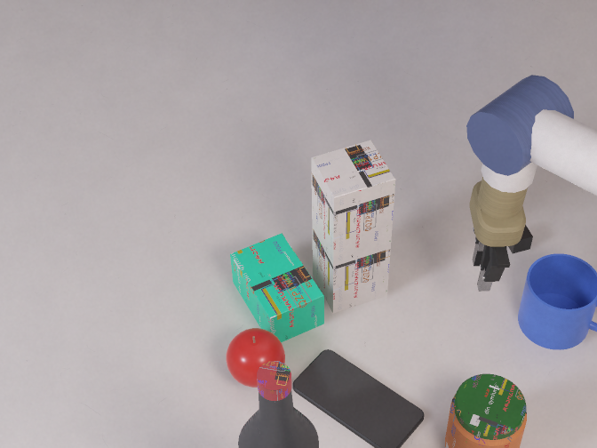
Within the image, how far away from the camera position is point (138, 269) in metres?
1.383

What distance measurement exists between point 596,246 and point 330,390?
41.0 cm

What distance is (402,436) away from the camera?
1.208 meters

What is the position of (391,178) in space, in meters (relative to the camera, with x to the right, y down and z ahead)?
(0.103, -0.051, 1.186)

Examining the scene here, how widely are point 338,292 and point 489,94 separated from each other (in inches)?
18.09

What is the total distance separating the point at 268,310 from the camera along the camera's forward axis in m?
1.263

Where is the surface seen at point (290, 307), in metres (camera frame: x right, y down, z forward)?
(-0.010, 0.098, 1.266)

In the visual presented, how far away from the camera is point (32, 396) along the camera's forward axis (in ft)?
4.132

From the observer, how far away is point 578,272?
4.247ft

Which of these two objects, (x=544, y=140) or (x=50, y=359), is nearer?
(x=544, y=140)

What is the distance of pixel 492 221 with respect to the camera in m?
1.111

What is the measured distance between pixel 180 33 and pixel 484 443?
87.0 cm

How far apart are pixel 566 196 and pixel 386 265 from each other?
0.308 m

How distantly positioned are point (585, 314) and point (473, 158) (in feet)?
1.096

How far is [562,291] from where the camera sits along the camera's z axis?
4.373 feet

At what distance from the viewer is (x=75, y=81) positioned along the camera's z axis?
1627mm

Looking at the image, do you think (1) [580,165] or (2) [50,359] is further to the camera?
(2) [50,359]

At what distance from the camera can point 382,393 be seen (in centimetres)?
124.6

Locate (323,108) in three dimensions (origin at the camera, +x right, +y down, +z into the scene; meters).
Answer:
(0.037, -0.169, 1.575)

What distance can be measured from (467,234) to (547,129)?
437 mm
